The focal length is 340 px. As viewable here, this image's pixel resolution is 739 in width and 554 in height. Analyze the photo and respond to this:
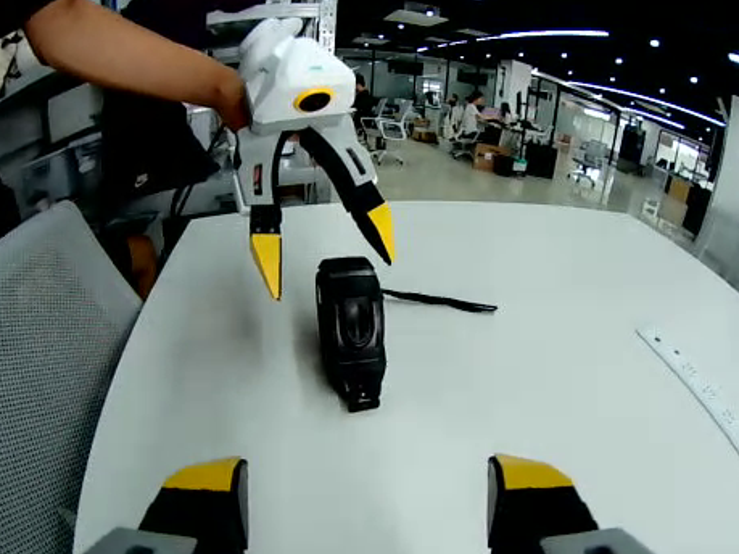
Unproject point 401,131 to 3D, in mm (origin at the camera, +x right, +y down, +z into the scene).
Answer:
(445, -2052, 4473)

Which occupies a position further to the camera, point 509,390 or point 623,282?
point 623,282

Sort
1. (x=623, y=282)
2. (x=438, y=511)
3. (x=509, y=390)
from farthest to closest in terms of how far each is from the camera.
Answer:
1. (x=623, y=282)
2. (x=509, y=390)
3. (x=438, y=511)

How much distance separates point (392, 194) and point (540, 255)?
9.468 ft

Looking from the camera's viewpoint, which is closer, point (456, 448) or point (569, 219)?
point (456, 448)

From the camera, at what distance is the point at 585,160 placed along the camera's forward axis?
456.3 cm

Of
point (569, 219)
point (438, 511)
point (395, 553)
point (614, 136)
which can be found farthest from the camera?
point (614, 136)

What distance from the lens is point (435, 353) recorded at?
0.967ft

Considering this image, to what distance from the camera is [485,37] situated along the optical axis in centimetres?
474.0

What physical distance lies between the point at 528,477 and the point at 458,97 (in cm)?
638.2

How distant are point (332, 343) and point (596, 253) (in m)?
0.53

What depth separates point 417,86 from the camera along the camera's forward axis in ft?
17.77

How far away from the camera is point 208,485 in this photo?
2.97 inches

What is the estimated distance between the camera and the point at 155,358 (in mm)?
264

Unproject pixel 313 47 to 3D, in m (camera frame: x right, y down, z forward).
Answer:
(-0.038, -0.157, 0.192)

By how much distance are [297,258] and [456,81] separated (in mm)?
6299

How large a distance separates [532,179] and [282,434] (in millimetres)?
5030

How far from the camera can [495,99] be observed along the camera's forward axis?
5206 millimetres

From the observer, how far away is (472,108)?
4738 millimetres

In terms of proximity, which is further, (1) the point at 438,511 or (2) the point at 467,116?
(2) the point at 467,116

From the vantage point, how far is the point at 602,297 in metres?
0.39

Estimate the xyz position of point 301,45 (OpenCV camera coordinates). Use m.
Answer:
(-0.045, -0.156, 0.188)

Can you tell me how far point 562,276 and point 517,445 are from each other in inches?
12.16
